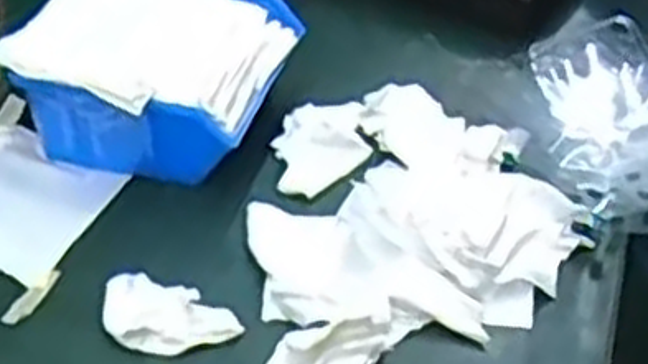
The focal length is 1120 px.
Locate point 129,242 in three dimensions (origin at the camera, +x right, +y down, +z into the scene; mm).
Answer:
(-105, 33, 627)

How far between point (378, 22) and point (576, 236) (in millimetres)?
248

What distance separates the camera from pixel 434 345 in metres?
0.564

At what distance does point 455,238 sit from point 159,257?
16.0 cm

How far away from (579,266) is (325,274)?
0.459ft

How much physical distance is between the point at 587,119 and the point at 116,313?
29.9 centimetres

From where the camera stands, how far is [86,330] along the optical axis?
1.893 ft

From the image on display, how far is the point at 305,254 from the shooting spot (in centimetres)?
59.2

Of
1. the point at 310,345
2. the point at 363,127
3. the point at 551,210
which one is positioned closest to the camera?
the point at 310,345

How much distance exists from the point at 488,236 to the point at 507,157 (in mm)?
66

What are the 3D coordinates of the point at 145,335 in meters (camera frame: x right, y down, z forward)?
(-0.087, 0.075, 0.567)

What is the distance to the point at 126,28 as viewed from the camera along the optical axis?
2.145 feet

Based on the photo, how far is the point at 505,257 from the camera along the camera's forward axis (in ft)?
1.892

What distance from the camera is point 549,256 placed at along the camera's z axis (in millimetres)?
593

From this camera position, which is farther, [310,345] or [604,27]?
[604,27]

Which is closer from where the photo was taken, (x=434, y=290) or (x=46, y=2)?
(x=434, y=290)

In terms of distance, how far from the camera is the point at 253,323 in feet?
1.893

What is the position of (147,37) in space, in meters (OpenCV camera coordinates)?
(-0.099, -0.082, 0.648)

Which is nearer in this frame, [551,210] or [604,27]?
[551,210]

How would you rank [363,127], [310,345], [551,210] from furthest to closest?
[363,127] > [551,210] > [310,345]

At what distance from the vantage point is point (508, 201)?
0.610 m

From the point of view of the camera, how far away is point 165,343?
565 mm
